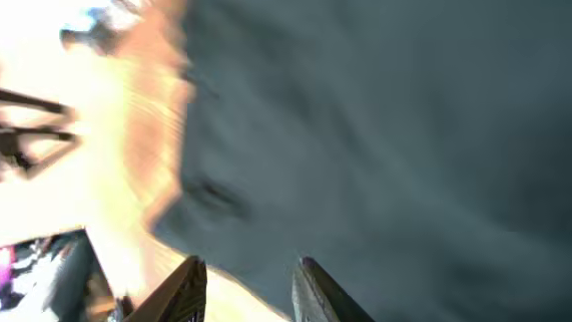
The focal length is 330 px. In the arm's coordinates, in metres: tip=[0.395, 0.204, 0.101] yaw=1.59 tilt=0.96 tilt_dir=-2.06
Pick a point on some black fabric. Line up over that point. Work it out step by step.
Black fabric: pixel (382, 124)
Going straight down, the gripper lands at: (417, 221)
Error right in the picture ≈ -0.018 m
Error up in the picture ≈ 0.049 m
Picture right, in the arm's axes = (cos(yaw), sin(yaw)) = (cos(1.59), sin(1.59)) = (-0.019, 1.000)
Picture up, in the arm's axes = (-sin(yaw), cos(yaw)) = (-1.000, -0.019)
Move = error right × picture right + error up × picture up = -0.018 × (-0.019, 1.000) + 0.049 × (-1.000, -0.019) = (-0.049, -0.019) m
Target = tip + move = (0.395, 0.204) + (-0.049, -0.019) = (0.346, 0.185) m
Distance to move = √((-0.049)² + (-0.019)²) = 0.053 m
Already lined up (within 0.02 m)? 0.053 ≥ 0.02, so no
